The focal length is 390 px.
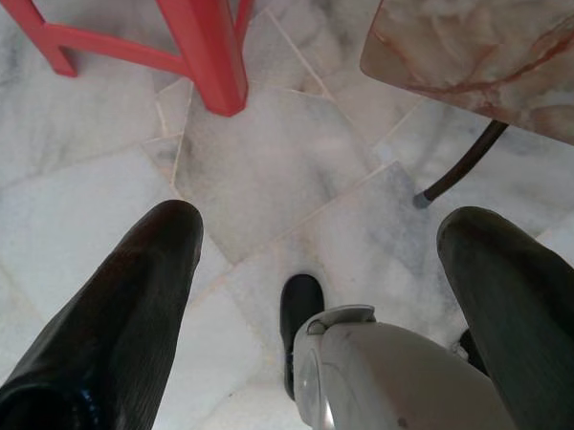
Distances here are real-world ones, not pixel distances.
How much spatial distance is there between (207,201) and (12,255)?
12.80 inches

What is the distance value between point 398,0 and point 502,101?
167 millimetres

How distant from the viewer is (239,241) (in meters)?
0.642

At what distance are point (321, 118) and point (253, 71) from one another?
5.78 inches

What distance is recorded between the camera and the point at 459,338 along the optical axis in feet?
2.107

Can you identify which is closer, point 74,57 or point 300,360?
point 300,360

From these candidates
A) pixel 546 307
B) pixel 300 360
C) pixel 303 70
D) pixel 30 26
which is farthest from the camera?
pixel 303 70

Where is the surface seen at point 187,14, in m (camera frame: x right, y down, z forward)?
(-0.110, -0.222, 0.425)

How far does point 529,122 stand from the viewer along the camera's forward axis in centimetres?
41.0

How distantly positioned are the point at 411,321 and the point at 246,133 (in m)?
0.422

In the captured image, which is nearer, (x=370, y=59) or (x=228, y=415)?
(x=370, y=59)

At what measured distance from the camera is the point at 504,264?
7.7cm

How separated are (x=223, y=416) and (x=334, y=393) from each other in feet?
1.570

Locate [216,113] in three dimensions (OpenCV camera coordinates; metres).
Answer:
(-0.120, -0.174, 0.659)

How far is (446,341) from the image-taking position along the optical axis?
0.638m

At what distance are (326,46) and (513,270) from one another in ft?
2.260

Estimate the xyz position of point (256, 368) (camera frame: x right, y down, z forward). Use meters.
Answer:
(-0.049, 0.245, 0.620)

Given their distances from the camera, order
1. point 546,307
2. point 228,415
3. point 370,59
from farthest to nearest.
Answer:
point 228,415 > point 370,59 > point 546,307

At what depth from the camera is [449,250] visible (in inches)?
3.86

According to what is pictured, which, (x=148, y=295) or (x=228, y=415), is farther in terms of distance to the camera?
(x=228, y=415)

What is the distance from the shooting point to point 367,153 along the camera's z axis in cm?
66.8

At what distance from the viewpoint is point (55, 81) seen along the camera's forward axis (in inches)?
26.09

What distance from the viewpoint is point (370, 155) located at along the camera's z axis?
66.8 cm
